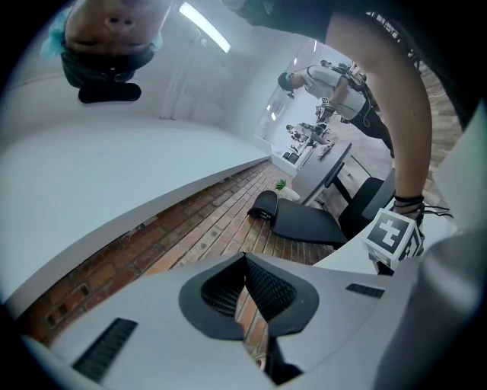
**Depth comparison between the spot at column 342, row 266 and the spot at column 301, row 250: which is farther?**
The spot at column 301, row 250

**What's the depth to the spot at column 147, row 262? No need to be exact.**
29 cm

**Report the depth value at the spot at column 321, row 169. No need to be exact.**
101 cm

